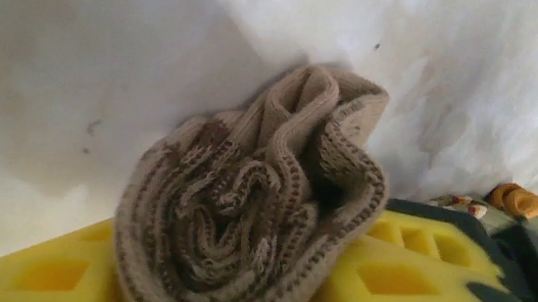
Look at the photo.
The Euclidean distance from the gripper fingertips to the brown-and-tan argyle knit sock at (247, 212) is 0.021 metres.
